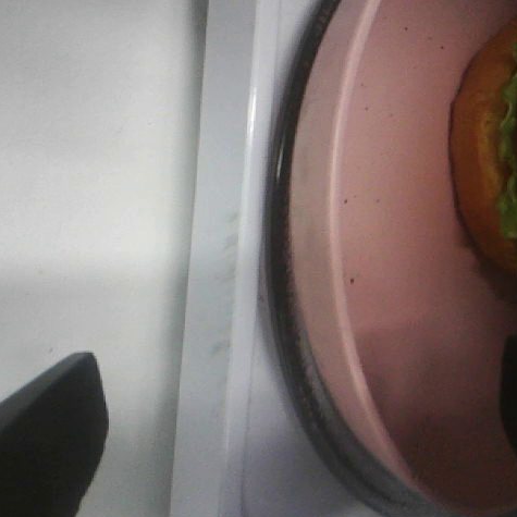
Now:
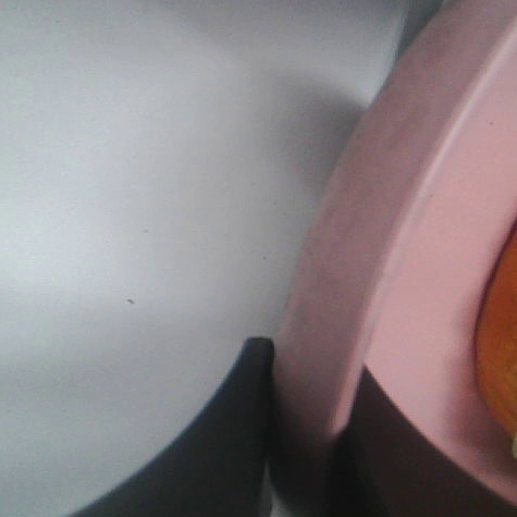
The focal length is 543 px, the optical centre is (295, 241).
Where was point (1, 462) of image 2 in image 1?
out of view
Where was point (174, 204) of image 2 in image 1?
out of view
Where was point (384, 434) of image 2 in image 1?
on the gripper
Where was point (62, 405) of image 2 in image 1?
out of view
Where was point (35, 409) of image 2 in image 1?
out of view
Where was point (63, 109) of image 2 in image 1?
out of view
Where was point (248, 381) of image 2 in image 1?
on the gripper
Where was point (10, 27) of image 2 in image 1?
out of view
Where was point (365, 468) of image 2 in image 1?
on the gripper
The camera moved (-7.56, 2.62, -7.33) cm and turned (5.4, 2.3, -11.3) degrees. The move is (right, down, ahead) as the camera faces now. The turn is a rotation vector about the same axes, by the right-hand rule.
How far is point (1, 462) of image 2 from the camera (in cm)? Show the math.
Match in image 1: out of view, so can't triangulate
Estimated depth ≈ 16.8 cm
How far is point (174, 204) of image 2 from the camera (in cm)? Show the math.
Match in image 1: out of view, so can't triangulate
Estimated depth ≈ 19.0 cm
